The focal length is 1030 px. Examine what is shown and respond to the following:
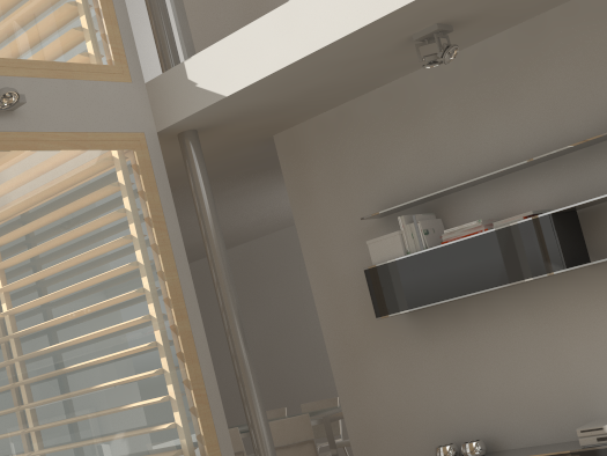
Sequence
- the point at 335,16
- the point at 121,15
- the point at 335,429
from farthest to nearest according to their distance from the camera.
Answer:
the point at 335,429 > the point at 121,15 > the point at 335,16

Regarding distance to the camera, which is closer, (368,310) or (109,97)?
(109,97)

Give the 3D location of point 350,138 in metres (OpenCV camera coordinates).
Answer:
(0.29, -0.55, 6.44)

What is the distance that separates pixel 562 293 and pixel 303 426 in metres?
2.89

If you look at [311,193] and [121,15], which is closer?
[121,15]

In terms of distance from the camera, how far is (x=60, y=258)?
16.9 ft

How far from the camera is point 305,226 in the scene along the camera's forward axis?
6.70 meters

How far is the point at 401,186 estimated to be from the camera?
6.23 metres

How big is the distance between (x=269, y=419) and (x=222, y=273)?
378cm

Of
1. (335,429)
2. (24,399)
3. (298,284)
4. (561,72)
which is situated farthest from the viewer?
(298,284)

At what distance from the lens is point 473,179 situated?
5706 millimetres

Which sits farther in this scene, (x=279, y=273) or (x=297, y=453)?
(x=279, y=273)

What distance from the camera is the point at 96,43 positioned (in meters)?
5.76

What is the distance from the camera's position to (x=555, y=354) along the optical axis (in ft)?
18.6

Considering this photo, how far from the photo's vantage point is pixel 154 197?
5.78m

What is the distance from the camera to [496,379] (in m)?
5.91

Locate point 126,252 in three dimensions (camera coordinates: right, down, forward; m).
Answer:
(-0.96, 0.13, 5.51)

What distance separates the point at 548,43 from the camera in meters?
5.62

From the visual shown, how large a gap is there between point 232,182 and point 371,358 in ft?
7.39

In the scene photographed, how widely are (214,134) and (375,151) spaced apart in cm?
99

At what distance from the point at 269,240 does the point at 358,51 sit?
21.7ft

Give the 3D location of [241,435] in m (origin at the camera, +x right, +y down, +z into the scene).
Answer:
(-0.53, 1.77, 8.65)

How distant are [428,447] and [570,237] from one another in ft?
5.29
